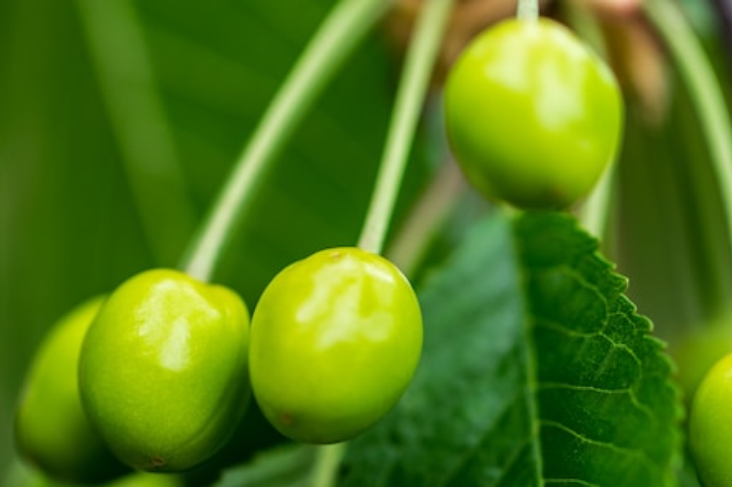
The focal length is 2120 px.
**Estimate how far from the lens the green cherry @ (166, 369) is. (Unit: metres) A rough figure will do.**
0.16

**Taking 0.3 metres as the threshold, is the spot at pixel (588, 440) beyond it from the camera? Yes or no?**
No.

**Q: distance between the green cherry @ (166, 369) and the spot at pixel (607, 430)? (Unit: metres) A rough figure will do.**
0.03

